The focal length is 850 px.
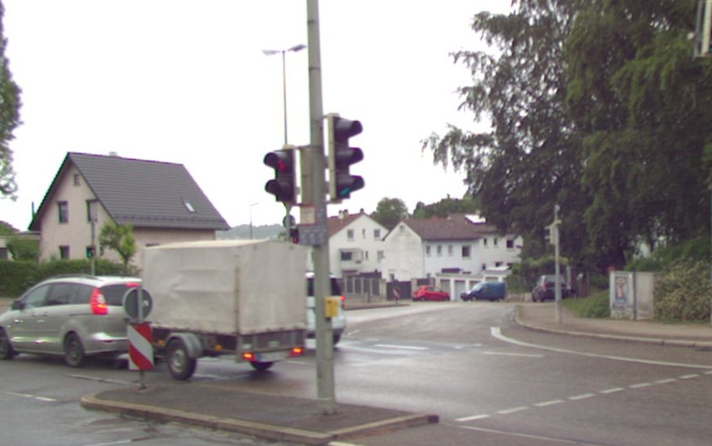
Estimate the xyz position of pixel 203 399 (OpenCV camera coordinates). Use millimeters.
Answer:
(-1823, 2079, 10344)

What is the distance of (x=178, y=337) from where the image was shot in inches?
581

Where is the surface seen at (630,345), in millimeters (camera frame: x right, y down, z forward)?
(6272, 2705, 18712)

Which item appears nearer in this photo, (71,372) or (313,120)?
(313,120)

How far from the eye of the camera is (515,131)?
37136 mm

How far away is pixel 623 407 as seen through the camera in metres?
9.60

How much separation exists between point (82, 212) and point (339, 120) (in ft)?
170

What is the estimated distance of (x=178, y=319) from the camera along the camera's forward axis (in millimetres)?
14816

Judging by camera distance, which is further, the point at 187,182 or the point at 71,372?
the point at 187,182

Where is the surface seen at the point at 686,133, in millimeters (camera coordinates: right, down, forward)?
(8792, -2311, 21925)

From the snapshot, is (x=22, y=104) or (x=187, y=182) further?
(x=187, y=182)

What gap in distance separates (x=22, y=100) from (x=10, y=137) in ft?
6.26

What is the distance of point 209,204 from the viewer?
2462 inches

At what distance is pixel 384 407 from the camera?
10.2 m

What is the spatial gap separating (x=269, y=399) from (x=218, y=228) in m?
51.5

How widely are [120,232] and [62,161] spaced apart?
35.3 ft

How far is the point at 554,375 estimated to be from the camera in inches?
515

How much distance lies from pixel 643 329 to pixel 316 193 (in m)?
15.5

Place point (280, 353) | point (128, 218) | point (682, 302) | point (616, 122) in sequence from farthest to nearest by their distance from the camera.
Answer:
point (128, 218) → point (616, 122) → point (682, 302) → point (280, 353)

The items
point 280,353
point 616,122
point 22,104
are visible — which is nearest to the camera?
point 280,353

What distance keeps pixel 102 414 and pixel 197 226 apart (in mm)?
49774

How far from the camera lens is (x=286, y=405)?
974 centimetres

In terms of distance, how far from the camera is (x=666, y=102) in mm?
20908
